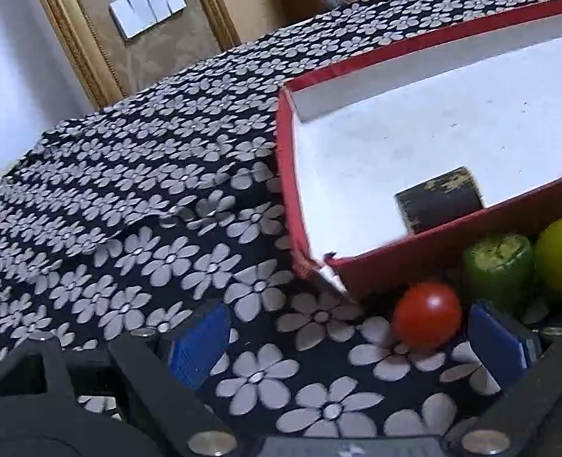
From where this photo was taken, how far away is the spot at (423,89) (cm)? 31.8 centimeters.
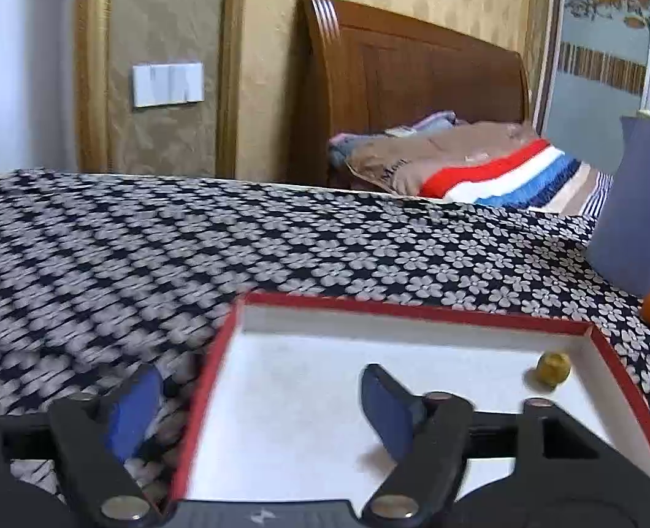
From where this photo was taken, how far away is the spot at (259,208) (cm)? 57.0 centimeters.
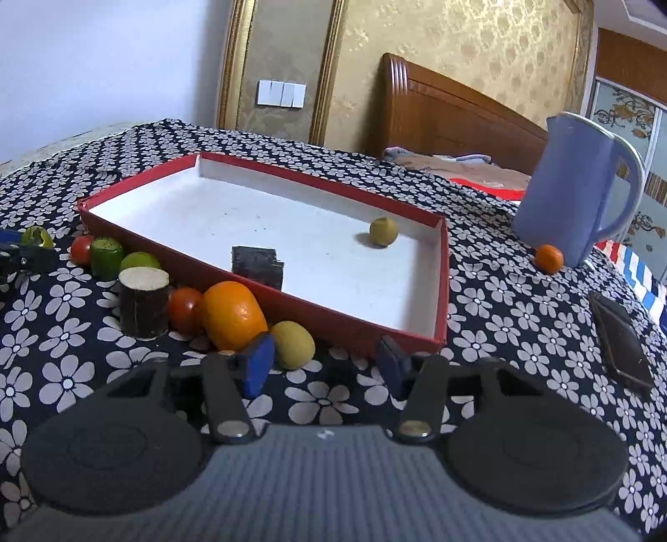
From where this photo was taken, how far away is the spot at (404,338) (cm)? 16.7 centimeters.
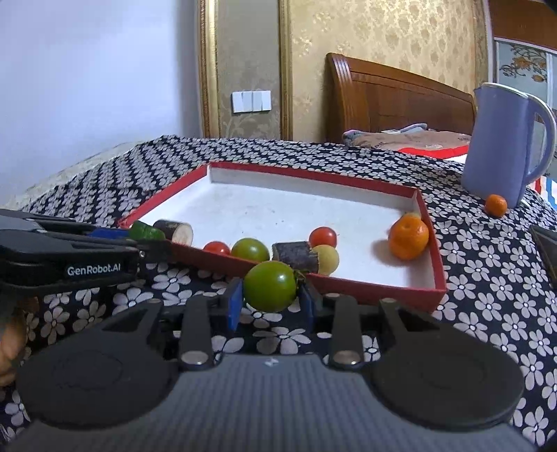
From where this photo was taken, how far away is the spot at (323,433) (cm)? 3.4 centimeters.
